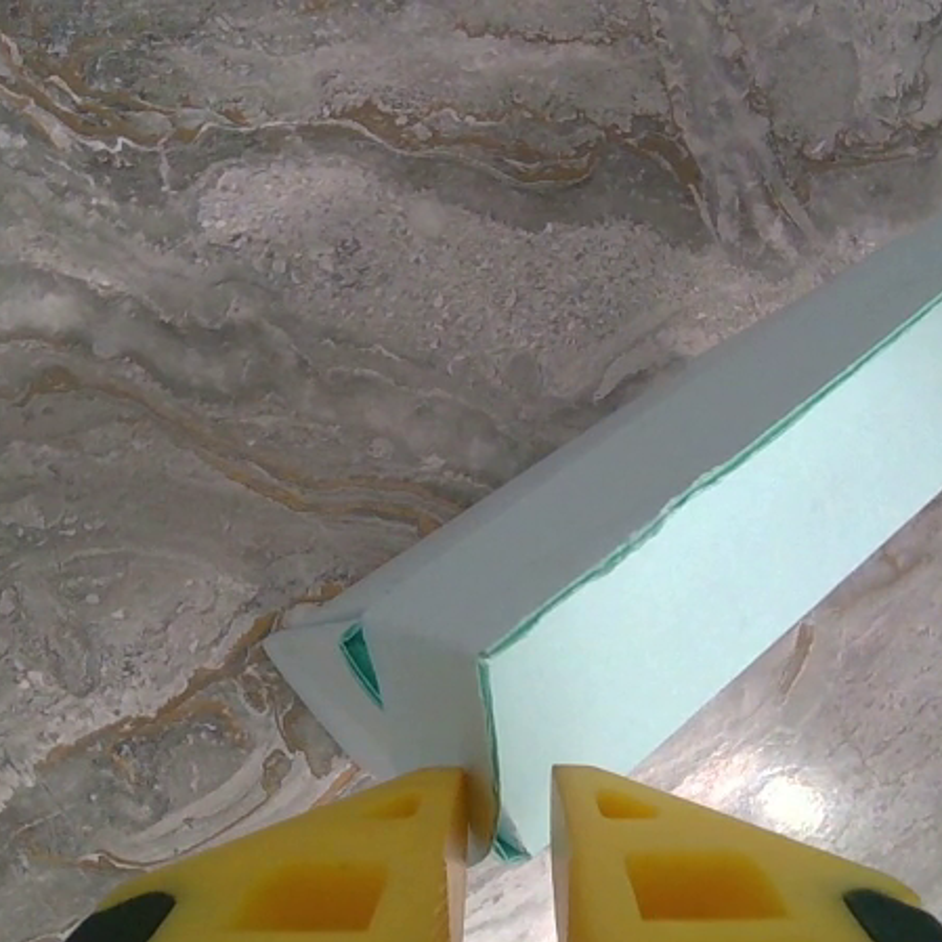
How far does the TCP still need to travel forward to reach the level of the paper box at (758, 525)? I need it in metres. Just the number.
0.050

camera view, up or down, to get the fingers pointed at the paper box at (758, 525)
up

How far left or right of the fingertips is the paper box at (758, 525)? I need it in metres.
right 0.041

